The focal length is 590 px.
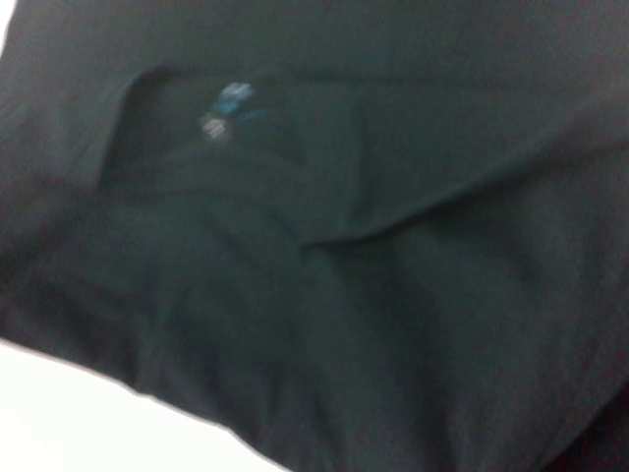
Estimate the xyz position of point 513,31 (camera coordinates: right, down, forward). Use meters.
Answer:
(0.088, -0.094, 0.274)

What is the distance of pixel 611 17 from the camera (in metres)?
0.253

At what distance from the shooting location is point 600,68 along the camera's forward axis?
0.824ft

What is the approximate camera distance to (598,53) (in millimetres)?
253

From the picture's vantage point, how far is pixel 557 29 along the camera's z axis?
0.867ft

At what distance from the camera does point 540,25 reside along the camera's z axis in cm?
26.9

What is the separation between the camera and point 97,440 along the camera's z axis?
32.9 cm

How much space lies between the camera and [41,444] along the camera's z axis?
1.156 feet

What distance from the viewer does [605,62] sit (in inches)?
9.87

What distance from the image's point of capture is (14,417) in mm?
371
